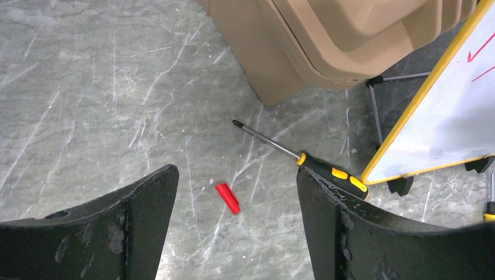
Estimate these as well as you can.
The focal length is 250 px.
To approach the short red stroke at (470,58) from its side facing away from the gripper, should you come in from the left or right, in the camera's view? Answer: Right.
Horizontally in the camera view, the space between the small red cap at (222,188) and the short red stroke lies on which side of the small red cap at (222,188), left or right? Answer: Right.
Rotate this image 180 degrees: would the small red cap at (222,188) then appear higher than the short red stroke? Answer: Yes.
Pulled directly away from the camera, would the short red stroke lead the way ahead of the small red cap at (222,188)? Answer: No.
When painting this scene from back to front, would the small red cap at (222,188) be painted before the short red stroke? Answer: Yes.
